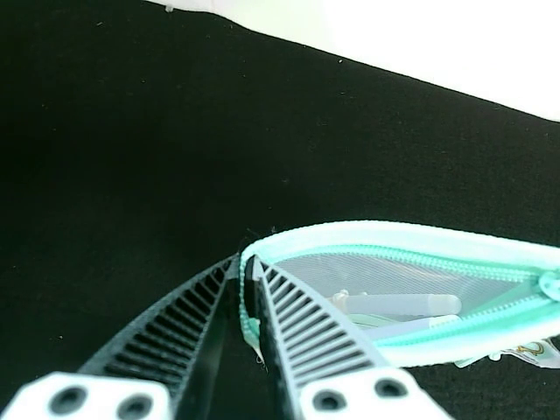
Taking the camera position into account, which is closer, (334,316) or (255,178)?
(334,316)

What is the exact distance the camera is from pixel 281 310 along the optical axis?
0.357 feet

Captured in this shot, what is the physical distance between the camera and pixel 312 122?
0.318 metres

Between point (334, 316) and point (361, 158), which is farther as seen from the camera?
point (361, 158)

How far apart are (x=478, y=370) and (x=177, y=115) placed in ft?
0.968

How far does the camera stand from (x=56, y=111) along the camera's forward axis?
11.96 inches

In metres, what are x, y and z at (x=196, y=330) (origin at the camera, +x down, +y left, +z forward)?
(0.031, 0.022, 0.102)

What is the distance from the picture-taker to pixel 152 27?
12.85 inches

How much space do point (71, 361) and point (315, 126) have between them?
245 millimetres

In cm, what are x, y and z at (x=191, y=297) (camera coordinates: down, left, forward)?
(2.6, 2.6, 11.5)

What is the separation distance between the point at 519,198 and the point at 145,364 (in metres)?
0.321

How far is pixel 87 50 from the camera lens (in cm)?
31.8

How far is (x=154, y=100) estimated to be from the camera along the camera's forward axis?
1.031 feet

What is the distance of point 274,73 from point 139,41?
11.2cm

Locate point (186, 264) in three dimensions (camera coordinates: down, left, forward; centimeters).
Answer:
(4.1, 6.8, 28.8)

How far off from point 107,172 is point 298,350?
250 millimetres

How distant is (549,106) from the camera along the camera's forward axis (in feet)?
1.115

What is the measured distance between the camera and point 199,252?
0.952 feet

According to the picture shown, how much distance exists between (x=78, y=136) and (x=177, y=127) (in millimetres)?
73

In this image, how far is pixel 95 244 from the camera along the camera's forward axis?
0.285 meters

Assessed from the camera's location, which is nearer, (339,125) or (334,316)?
(334,316)
